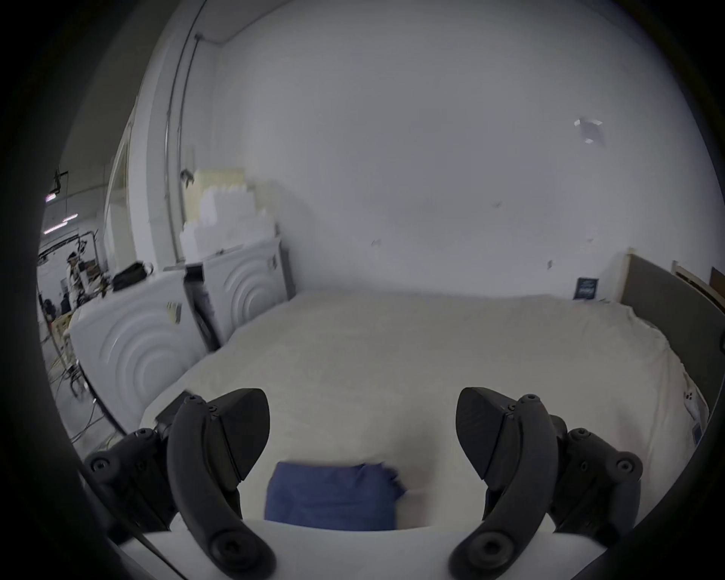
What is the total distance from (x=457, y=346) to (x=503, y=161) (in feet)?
2.959

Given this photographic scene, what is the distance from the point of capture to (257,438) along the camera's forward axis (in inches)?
3.00

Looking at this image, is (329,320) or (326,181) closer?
(329,320)

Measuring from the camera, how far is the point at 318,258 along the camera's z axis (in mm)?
1345

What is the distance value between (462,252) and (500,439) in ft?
3.599

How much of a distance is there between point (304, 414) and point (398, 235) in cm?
94.8

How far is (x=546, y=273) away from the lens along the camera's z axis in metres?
0.871

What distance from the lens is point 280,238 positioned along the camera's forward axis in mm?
1394

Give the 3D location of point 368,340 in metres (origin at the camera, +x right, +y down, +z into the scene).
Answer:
(0.018, 0.174, 0.740)

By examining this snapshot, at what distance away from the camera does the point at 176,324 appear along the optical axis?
0.648 m

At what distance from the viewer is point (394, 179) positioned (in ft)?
3.308

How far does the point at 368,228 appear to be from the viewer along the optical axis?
1.159 m

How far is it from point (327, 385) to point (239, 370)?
0.326 m

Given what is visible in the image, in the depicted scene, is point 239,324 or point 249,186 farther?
point 249,186

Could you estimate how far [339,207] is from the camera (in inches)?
46.08

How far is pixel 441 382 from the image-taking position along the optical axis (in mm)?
517

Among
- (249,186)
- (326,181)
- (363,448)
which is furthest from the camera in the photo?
(249,186)

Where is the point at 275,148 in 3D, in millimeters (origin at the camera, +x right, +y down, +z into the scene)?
(-590, -953, 1157)

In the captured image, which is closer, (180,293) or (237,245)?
(180,293)

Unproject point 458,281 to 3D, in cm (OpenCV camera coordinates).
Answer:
(51.1, -4.9, 107.7)

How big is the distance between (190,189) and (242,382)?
3.827ft

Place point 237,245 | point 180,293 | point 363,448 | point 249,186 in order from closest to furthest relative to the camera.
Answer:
point 363,448 → point 180,293 → point 237,245 → point 249,186

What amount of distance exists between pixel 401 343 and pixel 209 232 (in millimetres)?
972
